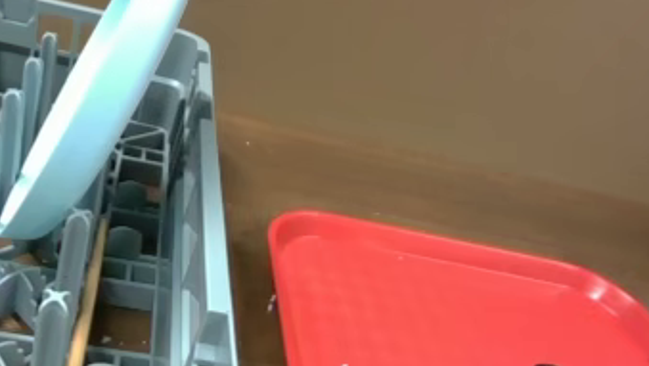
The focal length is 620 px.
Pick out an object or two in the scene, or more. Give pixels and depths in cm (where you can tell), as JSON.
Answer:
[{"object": "plate", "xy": [100, 77], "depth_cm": 22.2}, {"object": "wooden stick", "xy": [73, 353]}]

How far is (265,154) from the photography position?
1.846 feet

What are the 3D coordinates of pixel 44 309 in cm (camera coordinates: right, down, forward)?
(-9.4, 4.3, 19.8)

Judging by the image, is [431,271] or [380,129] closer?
[431,271]

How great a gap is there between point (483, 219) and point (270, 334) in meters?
0.292

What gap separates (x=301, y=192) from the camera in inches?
20.62

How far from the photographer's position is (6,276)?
291 mm

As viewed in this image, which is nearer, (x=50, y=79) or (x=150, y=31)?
(x=150, y=31)

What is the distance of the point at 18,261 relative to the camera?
325mm

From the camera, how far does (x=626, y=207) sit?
738mm

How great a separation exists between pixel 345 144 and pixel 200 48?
0.218 m

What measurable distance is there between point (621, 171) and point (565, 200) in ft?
0.305

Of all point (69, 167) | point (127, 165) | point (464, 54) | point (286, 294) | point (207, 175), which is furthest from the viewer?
point (464, 54)

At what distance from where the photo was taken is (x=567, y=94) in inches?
26.92

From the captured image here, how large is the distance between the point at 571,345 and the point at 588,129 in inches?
12.59

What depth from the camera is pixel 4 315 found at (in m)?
0.288

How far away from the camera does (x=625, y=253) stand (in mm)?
628

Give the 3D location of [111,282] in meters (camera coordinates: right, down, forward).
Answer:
(-0.116, 0.055, 0.326)
